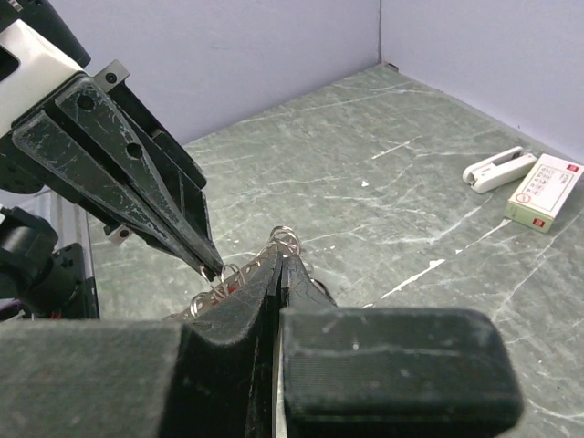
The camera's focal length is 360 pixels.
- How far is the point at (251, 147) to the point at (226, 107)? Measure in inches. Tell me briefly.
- The point at (251, 147) and the point at (226, 107) sit about 5.2 inches from each other.
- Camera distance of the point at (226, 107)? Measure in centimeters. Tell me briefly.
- From where the picture was taken, the point at (226, 107) is about 76.5 centimeters away.
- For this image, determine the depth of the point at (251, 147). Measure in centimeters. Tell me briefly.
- Along the camera's viewing axis, the point at (251, 147) is 69.9 centimeters out.
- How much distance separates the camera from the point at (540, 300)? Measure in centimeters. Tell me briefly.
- Seen from the camera, the point at (540, 300) lies at a depth of 40.5 centimeters.
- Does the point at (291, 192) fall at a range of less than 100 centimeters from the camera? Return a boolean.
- true
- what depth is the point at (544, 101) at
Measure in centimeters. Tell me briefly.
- The point at (544, 101) lies at roughly 56.5 centimeters from the camera.
